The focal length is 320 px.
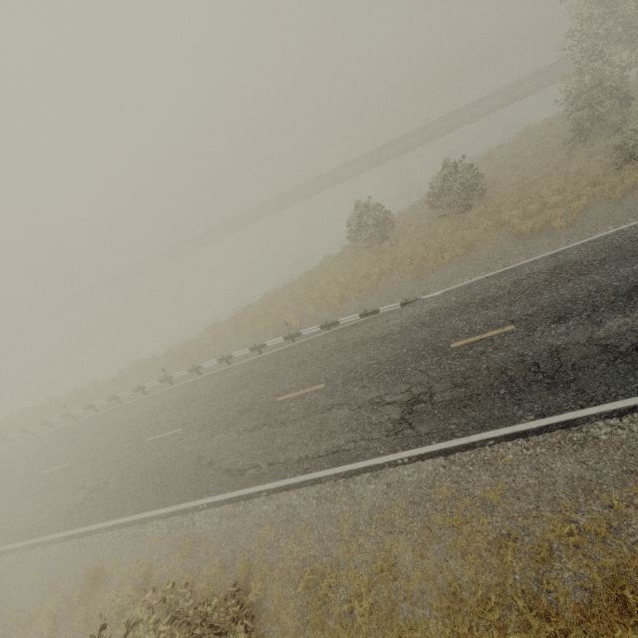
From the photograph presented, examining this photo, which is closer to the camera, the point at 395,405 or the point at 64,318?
the point at 395,405

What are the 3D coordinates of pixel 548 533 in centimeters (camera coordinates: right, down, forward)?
(509, 476, 706)

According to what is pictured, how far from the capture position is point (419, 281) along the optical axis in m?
16.3

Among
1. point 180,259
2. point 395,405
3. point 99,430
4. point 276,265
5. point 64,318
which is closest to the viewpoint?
point 395,405

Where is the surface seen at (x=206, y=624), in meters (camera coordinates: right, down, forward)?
(-2.65, 7.21, 7.53)

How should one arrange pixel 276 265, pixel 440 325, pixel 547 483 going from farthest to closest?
pixel 276 265 → pixel 440 325 → pixel 547 483

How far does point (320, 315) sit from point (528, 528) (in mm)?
12637

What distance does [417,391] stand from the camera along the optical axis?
11.1 metres

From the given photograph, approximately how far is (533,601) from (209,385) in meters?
14.8

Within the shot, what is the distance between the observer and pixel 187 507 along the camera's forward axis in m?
11.7

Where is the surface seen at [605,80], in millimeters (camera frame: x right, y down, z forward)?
(15905, -13250, 17703)

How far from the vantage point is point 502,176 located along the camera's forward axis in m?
20.5

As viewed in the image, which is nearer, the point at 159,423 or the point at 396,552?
the point at 396,552

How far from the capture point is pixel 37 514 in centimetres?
1500

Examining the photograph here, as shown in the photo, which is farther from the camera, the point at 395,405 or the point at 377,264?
the point at 377,264

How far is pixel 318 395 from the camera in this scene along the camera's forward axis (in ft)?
42.5

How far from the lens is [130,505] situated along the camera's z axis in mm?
12945
